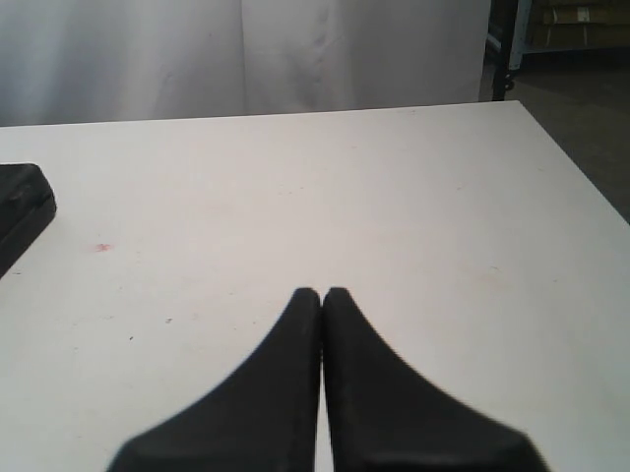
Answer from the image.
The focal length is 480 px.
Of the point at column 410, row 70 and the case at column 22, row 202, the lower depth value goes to the case at column 22, row 202.
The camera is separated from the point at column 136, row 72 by thirty-two inches.
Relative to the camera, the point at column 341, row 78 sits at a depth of thirty-two inches.
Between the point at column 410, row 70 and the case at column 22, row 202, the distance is twenty-five inches.
